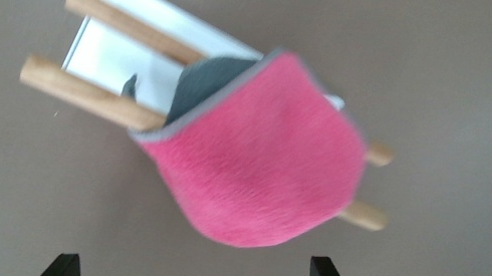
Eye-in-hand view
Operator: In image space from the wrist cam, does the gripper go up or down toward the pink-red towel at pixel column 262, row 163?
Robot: up
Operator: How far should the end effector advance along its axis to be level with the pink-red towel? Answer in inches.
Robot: 1.3 inches
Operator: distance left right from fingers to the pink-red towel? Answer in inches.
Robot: right 1.2 inches
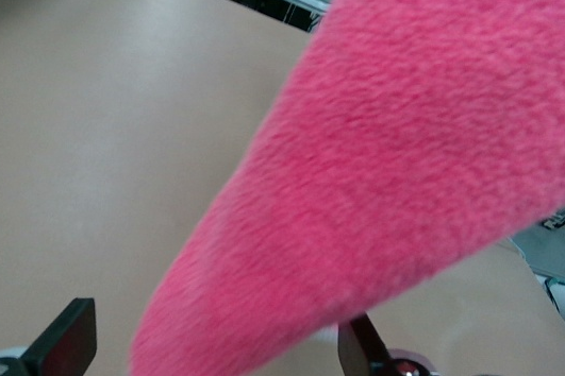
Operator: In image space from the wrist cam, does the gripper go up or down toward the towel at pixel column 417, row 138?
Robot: up
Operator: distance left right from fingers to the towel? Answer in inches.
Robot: right 2.2 inches
